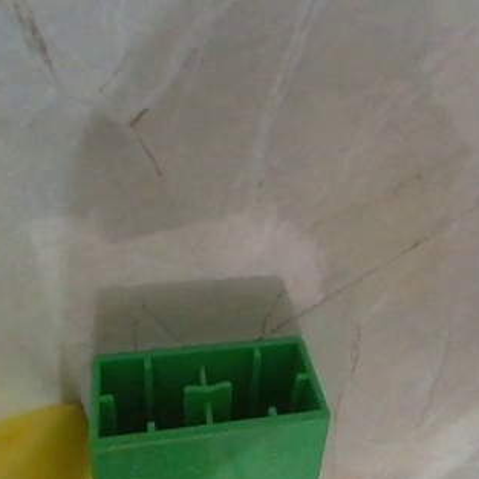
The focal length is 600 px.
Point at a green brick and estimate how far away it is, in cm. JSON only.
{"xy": [207, 467], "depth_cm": 8.0}
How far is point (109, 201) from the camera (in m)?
0.07
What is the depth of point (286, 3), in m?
0.07
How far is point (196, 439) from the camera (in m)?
0.08
